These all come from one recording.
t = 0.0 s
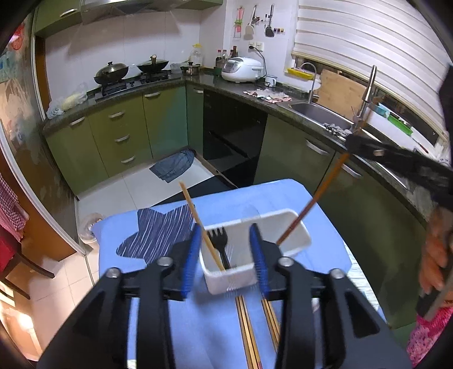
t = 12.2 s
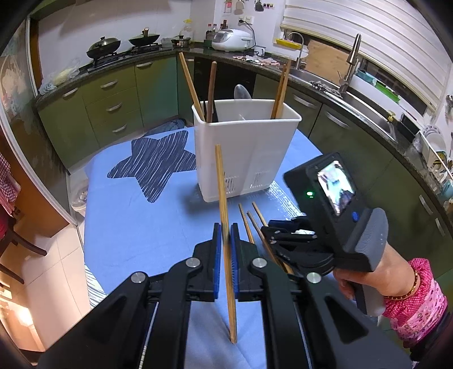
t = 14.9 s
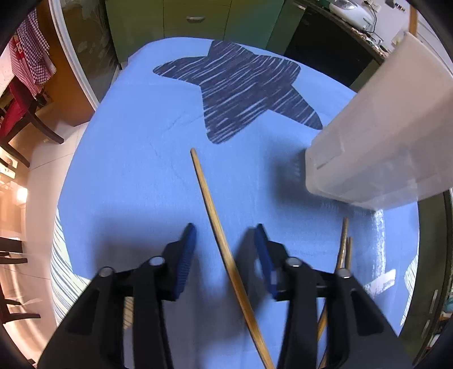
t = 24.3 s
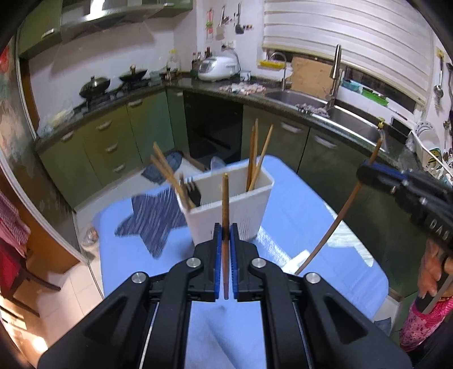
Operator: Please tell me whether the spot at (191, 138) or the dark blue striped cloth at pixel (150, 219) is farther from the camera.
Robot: the spot at (191, 138)
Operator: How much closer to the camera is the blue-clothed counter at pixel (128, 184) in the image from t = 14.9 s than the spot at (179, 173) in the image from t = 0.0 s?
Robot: 146.3 cm
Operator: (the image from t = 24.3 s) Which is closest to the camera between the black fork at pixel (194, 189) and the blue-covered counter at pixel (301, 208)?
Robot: the black fork
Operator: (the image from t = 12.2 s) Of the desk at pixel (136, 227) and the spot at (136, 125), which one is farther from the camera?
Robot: the spot at (136, 125)
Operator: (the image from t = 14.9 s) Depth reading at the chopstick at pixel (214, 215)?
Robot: ~13.4 cm
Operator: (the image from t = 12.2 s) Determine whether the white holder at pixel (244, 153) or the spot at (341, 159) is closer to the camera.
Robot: the spot at (341, 159)
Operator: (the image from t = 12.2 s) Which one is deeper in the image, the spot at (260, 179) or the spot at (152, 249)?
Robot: the spot at (260, 179)
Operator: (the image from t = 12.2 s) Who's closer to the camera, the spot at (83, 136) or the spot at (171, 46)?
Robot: the spot at (83, 136)
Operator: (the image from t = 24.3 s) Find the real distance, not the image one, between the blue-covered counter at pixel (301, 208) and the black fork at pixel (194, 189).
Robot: ~29.4 cm
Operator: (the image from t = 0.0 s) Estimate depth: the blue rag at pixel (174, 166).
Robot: ~165.6 cm
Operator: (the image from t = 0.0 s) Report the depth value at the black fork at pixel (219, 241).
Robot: ~23.0 cm
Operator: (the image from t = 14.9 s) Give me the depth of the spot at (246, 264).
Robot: ~12.7 cm
